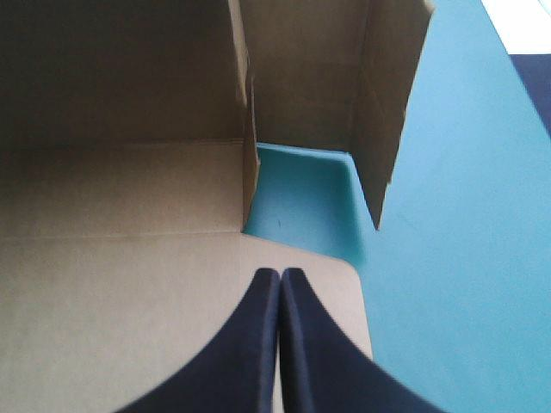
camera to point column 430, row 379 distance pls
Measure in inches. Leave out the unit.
12.1
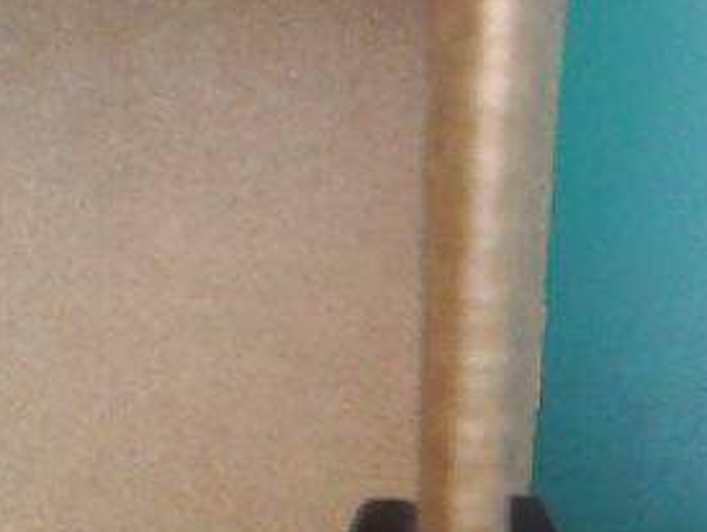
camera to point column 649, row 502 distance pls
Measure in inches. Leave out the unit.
16.3
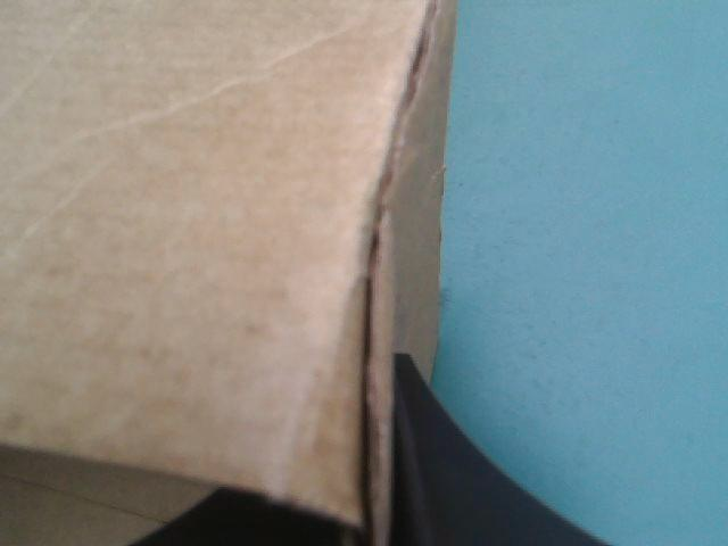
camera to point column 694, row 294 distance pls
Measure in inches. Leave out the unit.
9.3
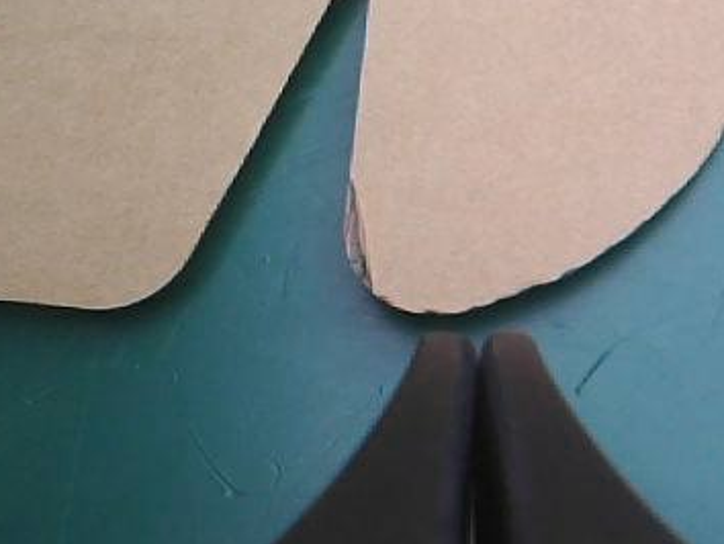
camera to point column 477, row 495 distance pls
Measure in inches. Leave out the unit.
4.1
